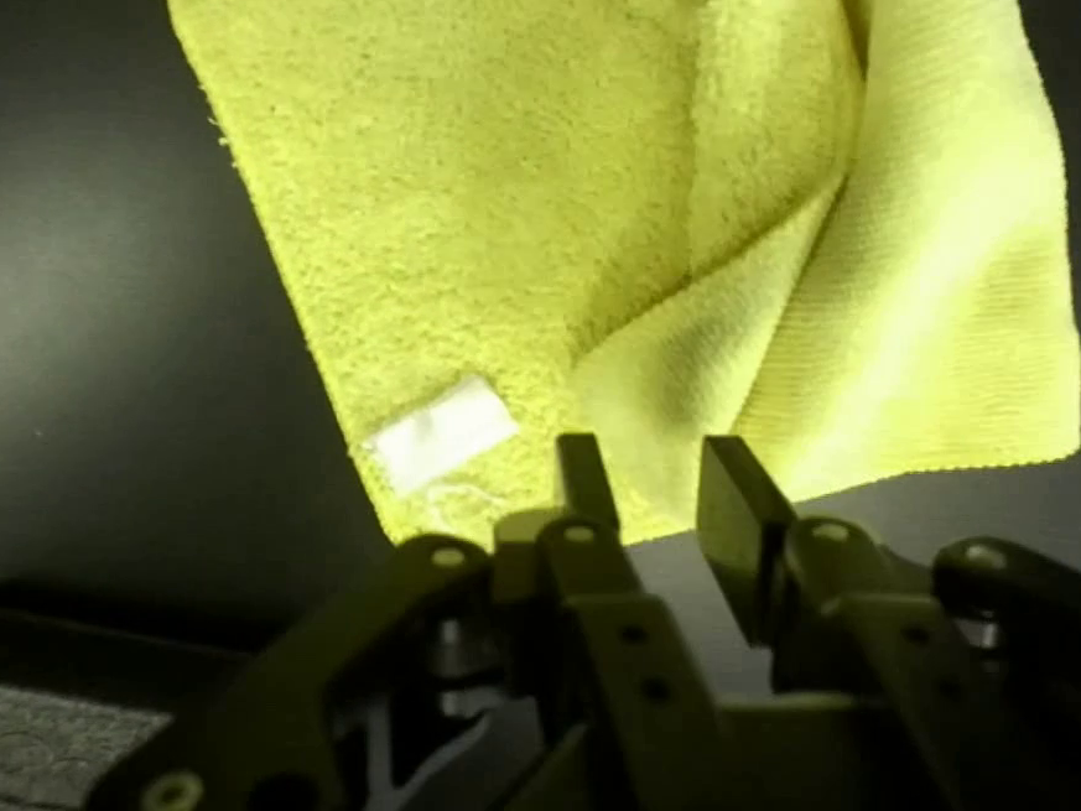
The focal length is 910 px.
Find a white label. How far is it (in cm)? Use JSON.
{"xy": [442, 433], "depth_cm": 21.8}
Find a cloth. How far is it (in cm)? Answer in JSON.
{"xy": [434, 204], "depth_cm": 20.6}
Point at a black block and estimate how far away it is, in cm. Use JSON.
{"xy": [26, 724], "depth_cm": 25.9}
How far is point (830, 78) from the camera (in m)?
0.187
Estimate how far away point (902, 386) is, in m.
0.202
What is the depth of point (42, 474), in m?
0.264
